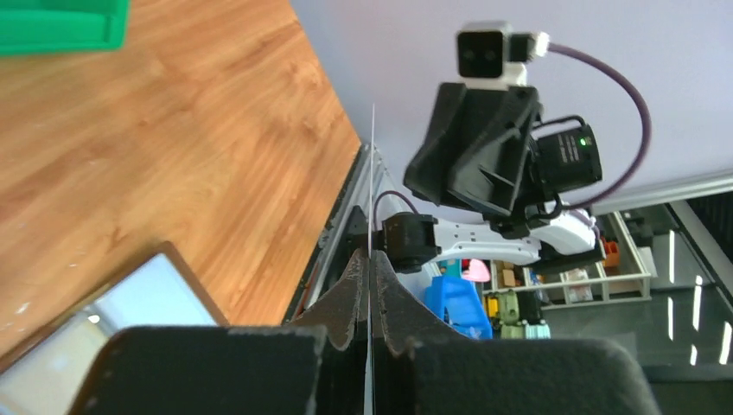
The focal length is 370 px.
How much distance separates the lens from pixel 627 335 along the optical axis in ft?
13.59

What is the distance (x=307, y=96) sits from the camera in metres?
0.62

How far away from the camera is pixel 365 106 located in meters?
0.79

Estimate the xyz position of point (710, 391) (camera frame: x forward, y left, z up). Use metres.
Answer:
(3.596, -3.269, -1.747)

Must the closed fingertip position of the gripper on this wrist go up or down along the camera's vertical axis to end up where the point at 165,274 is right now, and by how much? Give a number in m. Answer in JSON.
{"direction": "down", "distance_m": 0.035}

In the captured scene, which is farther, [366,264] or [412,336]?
[366,264]

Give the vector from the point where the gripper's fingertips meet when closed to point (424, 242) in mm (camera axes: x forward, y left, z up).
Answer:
(405, -78, -29)

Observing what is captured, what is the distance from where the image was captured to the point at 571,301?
453.7 centimetres

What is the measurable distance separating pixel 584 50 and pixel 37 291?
0.78m

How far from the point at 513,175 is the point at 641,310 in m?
5.09

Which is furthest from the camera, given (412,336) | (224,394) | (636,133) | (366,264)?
(636,133)

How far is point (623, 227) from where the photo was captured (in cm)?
455.9

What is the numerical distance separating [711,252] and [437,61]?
502.4cm

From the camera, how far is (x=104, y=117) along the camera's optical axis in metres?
0.31

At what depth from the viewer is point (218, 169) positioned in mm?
412

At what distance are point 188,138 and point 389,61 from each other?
17.72 inches

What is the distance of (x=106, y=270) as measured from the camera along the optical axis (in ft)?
0.94

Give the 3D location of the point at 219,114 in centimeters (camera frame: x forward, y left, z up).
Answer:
(43.2, 17.8, 11.2)

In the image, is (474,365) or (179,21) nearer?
(474,365)

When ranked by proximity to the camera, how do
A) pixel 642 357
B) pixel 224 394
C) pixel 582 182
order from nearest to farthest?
pixel 224 394 < pixel 582 182 < pixel 642 357

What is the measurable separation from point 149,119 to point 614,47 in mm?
708

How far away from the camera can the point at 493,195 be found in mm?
267

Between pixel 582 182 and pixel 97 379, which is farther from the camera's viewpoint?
pixel 582 182

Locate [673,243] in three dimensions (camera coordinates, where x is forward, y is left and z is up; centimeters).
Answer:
(431.5, -351.0, -37.5)

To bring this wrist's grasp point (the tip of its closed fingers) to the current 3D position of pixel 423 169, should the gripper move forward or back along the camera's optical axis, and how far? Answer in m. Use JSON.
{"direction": "forward", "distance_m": 0.101}

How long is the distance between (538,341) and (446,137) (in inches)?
10.09

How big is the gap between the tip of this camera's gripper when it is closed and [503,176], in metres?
0.16
